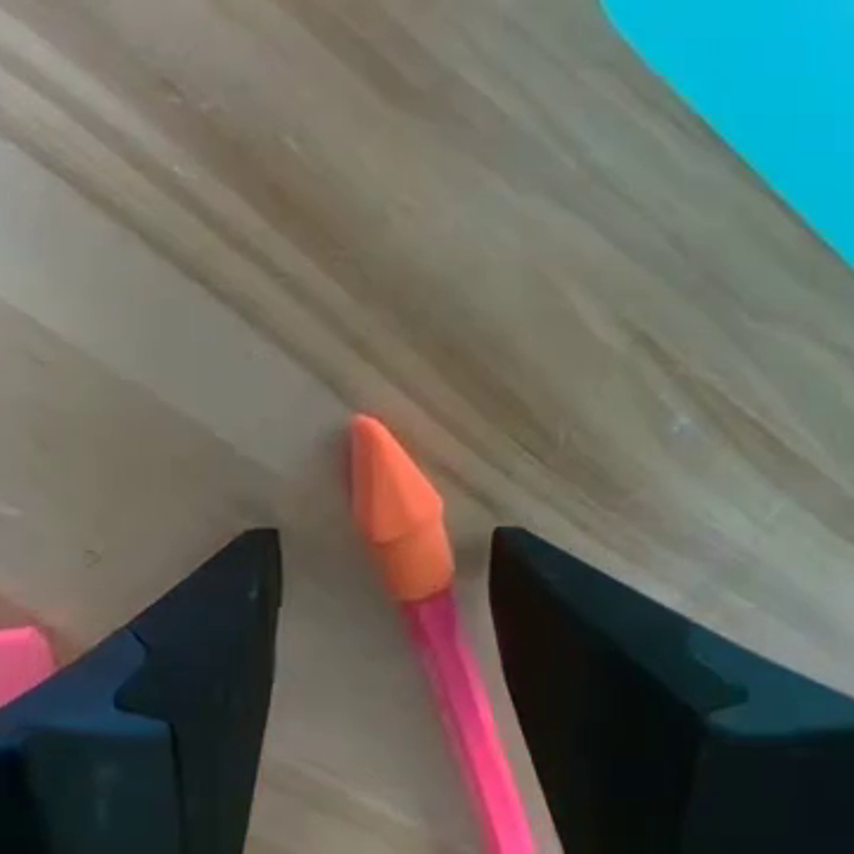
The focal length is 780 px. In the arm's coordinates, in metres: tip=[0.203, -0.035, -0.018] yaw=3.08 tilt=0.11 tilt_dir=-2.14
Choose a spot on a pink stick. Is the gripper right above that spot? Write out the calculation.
Pink stick: pixel (449, 660)
Spot straight below the gripper: (390, 560)
Offset right in the image ≈ 0.009 m
Offset up in the image ≈ -0.016 m
Image right, in the arm's axes = (cos(yaw), sin(yaw)) = (cos(3.08), sin(3.08)) = (-0.998, 0.062)
Image up, in the arm's axes = (-sin(yaw), cos(yaw)) = (-0.062, -0.998)
Move = offset right · image right + offset up · image up = 0.009 · (-0.998, 0.062) + (-0.016) · (-0.062, -0.998) = (-0.008, 0.017) m
Target = tip + move = (0.203, -0.035) + (-0.008, 0.017) = (0.195, -0.018) m
Distance to move = √((-0.008)² + 0.017²) = 0.019 m
Lined up (within 0.02 m)? 0.019 < 0.02, so yes
